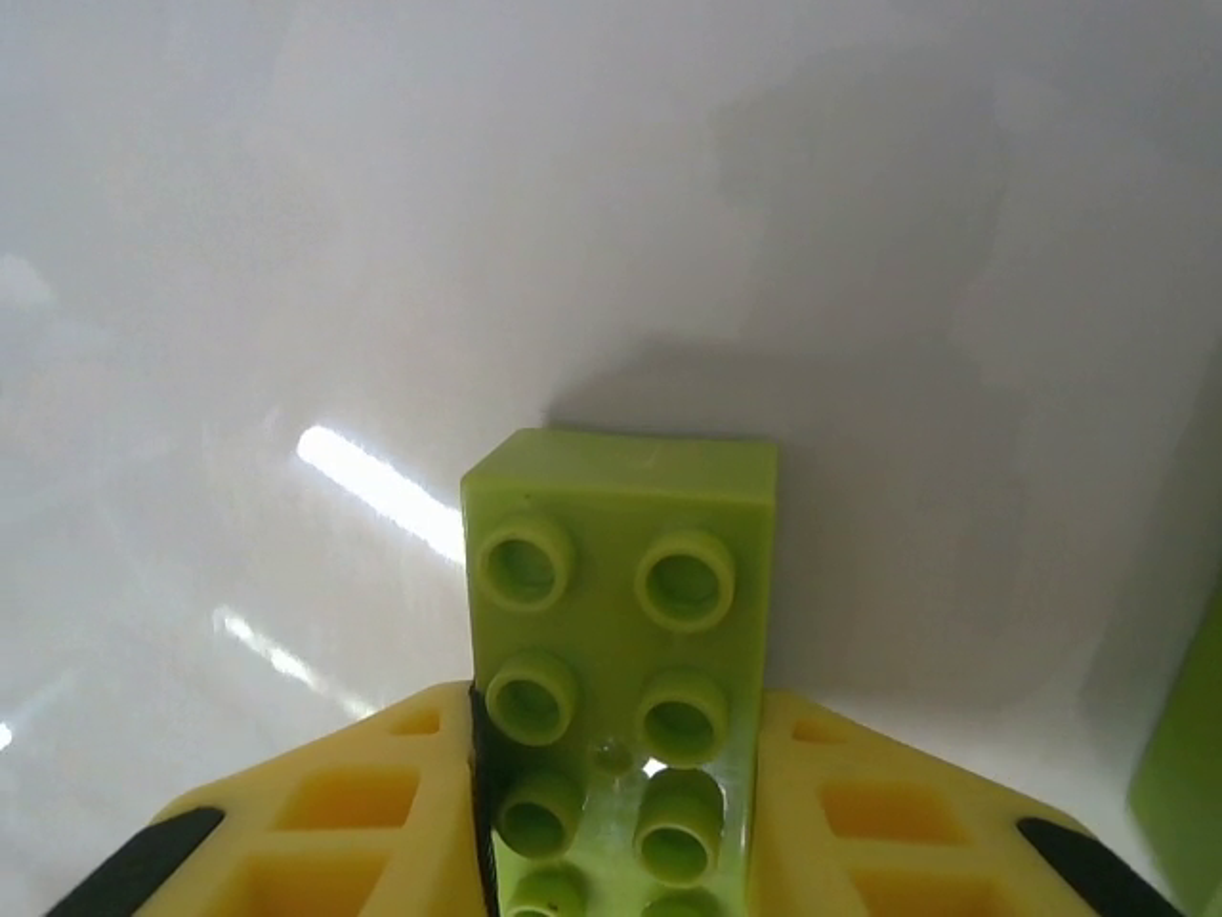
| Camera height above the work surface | 8.6 centimetres |
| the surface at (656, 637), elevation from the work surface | 2.2 centimetres |
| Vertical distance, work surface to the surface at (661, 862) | 2.6 centimetres |
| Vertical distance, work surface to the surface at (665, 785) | 2.3 centimetres |
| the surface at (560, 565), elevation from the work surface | 2.4 centimetres |
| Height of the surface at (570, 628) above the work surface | 2.2 centimetres |
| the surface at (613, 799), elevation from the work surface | 2.4 centimetres |
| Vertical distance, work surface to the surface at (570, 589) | 2.2 centimetres |
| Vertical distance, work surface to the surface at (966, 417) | 0.0 centimetres |
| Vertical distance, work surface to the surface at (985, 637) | 0.0 centimetres |
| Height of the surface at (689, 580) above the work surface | 2.1 centimetres |
